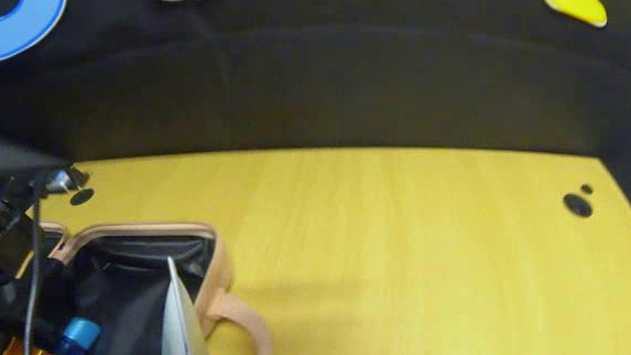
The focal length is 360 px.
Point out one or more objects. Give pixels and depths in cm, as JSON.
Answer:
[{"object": "bare wooden table", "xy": [417, 283], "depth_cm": 36.5}, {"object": "suitcase", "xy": [142, 230], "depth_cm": 37.3}, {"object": "bottle", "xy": [75, 335], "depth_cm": 27.3}]

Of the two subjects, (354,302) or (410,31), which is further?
(410,31)

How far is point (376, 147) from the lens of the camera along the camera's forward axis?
57.3 centimetres

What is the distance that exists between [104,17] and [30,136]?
33.3cm

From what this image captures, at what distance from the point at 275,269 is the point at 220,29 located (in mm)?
343

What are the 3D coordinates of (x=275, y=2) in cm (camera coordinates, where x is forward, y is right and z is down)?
(37.9, -2.6, -24.1)

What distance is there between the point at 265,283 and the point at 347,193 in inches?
7.58

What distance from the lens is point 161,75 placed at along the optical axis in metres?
0.447

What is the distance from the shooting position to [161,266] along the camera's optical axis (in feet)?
1.247

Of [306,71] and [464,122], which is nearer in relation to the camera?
[306,71]

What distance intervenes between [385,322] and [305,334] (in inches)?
3.33

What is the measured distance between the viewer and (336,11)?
389 mm

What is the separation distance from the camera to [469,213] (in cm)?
44.9

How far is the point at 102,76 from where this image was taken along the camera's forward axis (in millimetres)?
434

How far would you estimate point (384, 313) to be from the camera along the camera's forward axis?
1.103 feet

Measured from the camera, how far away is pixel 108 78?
0.438 m

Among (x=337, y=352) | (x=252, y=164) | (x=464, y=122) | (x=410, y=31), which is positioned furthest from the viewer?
(x=252, y=164)

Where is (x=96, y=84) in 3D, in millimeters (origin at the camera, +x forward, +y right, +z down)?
(442, -315, -176)
